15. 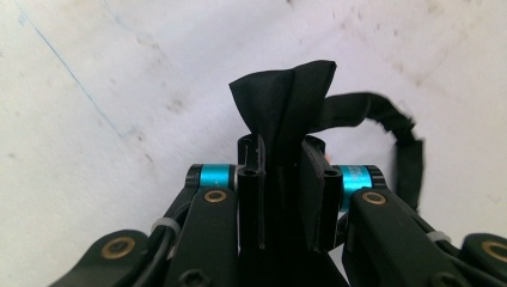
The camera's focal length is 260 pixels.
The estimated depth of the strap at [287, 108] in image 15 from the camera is 0.091 meters.
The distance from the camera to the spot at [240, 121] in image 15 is 0.178 meters.
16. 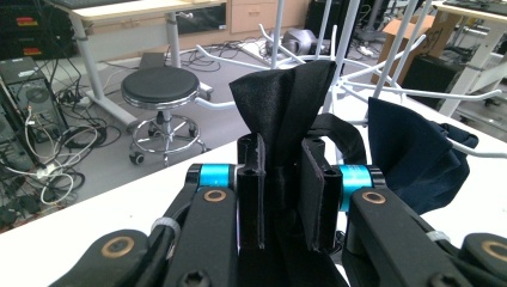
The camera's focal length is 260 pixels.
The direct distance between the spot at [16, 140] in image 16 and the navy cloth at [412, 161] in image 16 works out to 1.459 meters.
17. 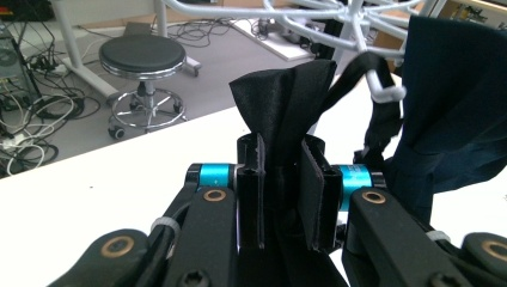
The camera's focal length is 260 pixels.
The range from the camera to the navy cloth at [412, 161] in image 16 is 0.137 meters.
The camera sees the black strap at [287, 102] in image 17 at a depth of 0.093 meters.
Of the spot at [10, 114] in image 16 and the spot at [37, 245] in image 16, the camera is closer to the spot at [37, 245] in image 16.
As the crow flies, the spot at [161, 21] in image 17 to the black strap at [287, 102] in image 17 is 1.857 meters.
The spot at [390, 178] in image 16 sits 0.151 meters from the camera.
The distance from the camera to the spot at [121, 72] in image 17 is 0.916 meters.
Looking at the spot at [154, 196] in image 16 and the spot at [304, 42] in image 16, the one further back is the spot at [304, 42] in image 16.
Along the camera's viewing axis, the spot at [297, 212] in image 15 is 0.092 meters out.
